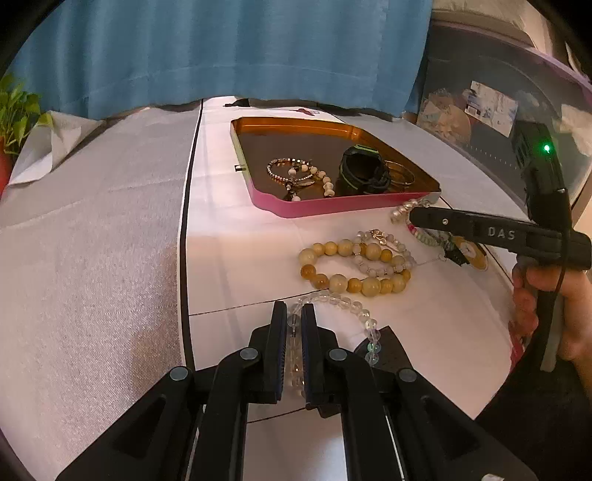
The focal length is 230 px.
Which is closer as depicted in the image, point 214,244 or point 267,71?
point 214,244

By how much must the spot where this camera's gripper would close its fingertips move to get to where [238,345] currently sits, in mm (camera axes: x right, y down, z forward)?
(-31, 17, -15)

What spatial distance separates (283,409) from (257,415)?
0.53 inches

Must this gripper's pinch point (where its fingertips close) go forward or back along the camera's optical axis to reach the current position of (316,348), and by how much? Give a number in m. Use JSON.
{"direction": "back", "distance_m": 0.048}

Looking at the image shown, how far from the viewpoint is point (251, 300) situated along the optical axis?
0.136 meters

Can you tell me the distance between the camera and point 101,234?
0.152m

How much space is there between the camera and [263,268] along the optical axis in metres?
0.154

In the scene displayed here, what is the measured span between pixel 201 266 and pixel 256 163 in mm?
162

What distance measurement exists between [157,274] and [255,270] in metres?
0.070

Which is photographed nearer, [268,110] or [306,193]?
[306,193]

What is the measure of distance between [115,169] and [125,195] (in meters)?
0.095

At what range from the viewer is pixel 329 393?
0.063 m

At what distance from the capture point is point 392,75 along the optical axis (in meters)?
0.465

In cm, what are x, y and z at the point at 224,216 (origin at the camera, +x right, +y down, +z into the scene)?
(-5.8, -2.9, 18.4)

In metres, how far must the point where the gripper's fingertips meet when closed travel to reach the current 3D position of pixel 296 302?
0.009

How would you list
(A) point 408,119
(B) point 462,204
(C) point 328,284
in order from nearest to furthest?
(C) point 328,284
(B) point 462,204
(A) point 408,119

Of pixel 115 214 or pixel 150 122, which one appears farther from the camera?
pixel 150 122

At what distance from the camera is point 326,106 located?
530 mm

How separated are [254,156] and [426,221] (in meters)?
0.217

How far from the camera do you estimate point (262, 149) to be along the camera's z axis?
0.292 m

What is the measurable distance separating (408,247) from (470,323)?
9.0cm

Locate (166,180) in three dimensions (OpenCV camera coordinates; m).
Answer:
(-0.141, -0.078, 0.215)

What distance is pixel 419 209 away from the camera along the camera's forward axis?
7.36 inches

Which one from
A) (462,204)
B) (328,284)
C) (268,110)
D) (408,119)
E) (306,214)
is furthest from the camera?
(408,119)

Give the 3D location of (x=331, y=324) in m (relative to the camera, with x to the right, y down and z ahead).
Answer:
(0.022, 0.044, 0.131)

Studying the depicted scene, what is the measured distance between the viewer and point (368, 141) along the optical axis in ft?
1.228

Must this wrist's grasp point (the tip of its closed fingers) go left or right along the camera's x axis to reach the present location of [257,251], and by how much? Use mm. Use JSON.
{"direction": "left", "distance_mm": 26}
